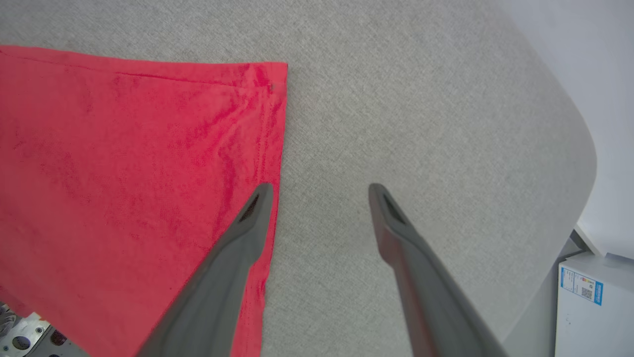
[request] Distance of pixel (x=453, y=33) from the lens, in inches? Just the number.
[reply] 9
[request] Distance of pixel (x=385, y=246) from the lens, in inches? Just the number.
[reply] 3
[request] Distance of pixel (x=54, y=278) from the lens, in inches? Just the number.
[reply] 7
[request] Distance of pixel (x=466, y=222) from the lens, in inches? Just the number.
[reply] 10
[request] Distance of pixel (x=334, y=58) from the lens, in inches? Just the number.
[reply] 8
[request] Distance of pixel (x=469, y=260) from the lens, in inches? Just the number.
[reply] 10
